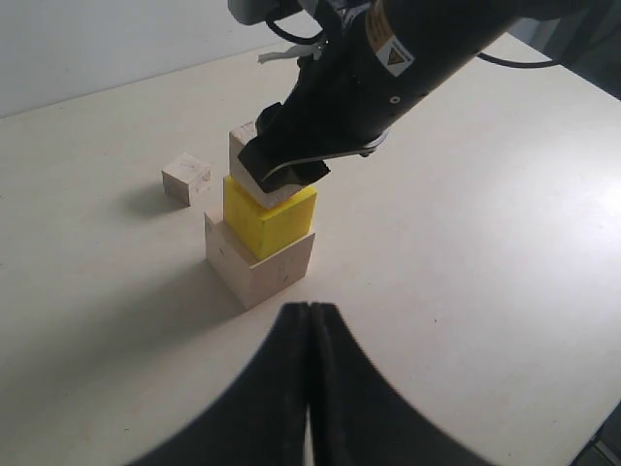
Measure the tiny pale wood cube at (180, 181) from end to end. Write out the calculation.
Physical span ≈ 5.6 cm
Edge pixels: (169, 195), (200, 161)
Apparent span = √((200 - 169)² + (195 - 161)²) = 46 px
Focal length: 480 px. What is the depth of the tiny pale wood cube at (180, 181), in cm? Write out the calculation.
Depth = focal length · physical span / apparent span = 480 · 5.6 / 46 = 58.4 cm
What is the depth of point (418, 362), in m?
0.474
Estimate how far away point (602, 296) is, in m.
0.557
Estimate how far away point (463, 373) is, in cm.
47.3
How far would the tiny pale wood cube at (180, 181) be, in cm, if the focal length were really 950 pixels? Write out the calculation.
Depth = focal length · physical span / apparent span = 950 · 5.6 / 46 = 115.7 cm
